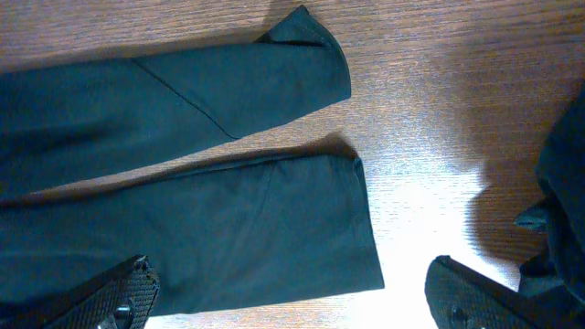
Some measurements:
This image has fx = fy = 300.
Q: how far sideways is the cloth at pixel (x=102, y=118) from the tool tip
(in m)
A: Something like 0.150 meters left.
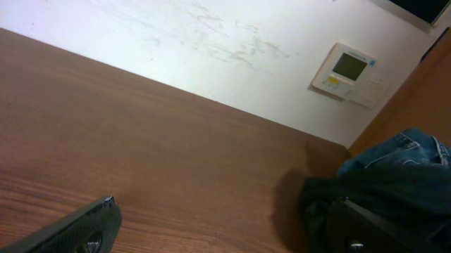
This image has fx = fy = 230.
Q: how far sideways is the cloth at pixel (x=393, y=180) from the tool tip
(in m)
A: Something like 0.215 meters right.
